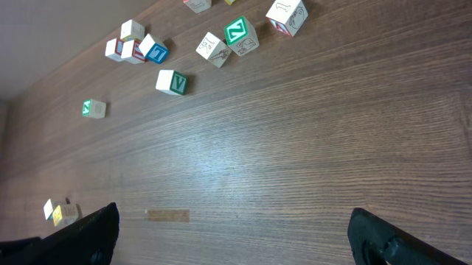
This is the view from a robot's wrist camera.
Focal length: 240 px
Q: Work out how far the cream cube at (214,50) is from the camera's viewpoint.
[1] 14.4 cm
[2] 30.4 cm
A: 2
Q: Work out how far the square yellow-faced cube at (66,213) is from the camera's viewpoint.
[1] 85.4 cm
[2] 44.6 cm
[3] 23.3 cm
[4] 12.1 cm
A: 2
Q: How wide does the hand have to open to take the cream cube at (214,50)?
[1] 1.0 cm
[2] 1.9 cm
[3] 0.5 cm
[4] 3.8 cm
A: 4
